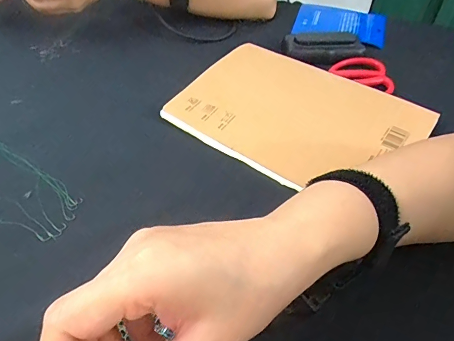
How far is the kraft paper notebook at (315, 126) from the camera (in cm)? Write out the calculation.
Edges: (160, 112), (438, 118)
True size ≈ 31.9 cm
Size in the image = sqrt((438 - 160)^2 + (118 - 112)^2) = 278 px
Focal length ≈ 380 px
Depth = focal length * true size / size in the image = 380 * 31.9 / 278 = 43.6 cm
